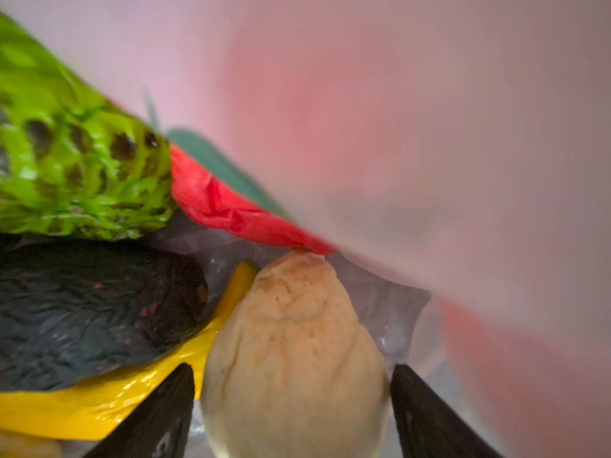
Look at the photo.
### Based on the hand-eye camera, up or down to aim at the beige fruit located at (292, 317)?
up

### Guess how far the beige fruit located at (292, 317) is from the lens. In cm, please.
8

